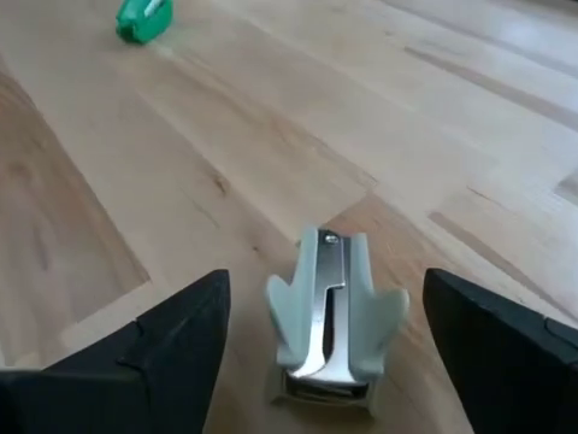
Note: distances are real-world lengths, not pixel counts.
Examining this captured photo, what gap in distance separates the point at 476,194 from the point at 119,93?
178 millimetres

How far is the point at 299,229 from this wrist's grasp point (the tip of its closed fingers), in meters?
0.033

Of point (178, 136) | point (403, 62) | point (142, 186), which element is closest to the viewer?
point (142, 186)

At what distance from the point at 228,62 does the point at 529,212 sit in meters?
0.170

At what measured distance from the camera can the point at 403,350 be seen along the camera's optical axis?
10.8 cm

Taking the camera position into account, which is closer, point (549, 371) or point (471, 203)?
point (549, 371)

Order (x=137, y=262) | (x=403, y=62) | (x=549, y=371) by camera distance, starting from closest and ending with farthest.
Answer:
1. (x=549, y=371)
2. (x=137, y=262)
3. (x=403, y=62)

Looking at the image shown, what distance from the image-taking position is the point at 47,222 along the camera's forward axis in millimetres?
145

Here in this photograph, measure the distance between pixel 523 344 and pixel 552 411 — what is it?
11mm

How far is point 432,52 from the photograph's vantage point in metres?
0.220

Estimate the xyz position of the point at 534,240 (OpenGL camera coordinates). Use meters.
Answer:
(0.083, -0.008, -0.130)

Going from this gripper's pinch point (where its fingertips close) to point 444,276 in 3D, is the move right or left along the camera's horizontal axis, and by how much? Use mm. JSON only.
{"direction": "right", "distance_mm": 27}

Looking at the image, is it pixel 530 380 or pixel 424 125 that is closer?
pixel 530 380

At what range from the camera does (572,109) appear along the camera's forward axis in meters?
0.179

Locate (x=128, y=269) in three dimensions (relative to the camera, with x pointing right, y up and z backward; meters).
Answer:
(-0.053, -0.017, -0.130)

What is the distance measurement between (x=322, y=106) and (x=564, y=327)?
143 millimetres

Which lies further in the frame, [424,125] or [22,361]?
[424,125]

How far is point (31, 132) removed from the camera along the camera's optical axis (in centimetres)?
18.4

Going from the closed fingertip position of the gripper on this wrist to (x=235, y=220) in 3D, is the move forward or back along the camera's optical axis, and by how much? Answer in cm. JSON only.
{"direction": "forward", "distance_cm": 3.3}

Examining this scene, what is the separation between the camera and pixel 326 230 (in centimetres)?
12.3

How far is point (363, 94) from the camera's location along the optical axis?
193 millimetres

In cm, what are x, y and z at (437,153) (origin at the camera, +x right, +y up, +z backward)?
(6.2, 2.7, -16.2)

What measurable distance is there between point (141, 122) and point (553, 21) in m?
0.257

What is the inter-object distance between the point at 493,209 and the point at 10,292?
16.6 cm

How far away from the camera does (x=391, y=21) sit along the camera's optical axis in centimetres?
25.0

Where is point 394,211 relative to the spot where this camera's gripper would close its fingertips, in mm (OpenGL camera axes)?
(26, 20, -33)

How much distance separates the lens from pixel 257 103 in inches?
7.57
